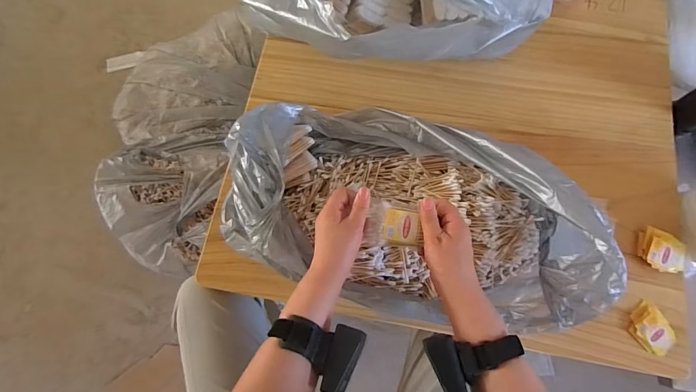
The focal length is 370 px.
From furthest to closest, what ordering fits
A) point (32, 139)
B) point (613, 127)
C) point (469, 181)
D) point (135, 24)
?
point (135, 24) → point (32, 139) → point (613, 127) → point (469, 181)

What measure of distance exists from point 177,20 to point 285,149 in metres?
1.202

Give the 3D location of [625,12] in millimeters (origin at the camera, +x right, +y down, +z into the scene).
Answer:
(570, -376, 763)

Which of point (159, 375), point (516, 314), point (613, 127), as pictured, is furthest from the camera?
point (159, 375)

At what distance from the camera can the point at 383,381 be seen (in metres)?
1.043

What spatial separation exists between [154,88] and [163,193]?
0.386m

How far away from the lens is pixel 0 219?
1140 mm

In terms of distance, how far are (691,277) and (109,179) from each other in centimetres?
122.3

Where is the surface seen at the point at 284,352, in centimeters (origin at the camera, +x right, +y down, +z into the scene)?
(-6.7, 16.5, 39.2)

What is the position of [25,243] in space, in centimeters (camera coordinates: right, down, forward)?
(-98.9, 14.6, 113.8)

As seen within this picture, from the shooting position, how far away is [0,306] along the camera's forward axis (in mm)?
1081

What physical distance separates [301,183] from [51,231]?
1.005 metres

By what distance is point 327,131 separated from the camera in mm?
669

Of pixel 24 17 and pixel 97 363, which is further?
pixel 24 17

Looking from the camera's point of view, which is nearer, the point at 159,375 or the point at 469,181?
the point at 469,181

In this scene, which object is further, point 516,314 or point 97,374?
point 97,374

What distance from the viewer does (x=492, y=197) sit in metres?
0.571

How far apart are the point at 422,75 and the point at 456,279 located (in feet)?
1.447

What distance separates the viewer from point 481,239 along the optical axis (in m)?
0.544

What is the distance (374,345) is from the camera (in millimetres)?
1073

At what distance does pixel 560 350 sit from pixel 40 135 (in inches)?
61.62

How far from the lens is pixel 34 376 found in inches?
41.37

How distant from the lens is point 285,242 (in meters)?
0.532
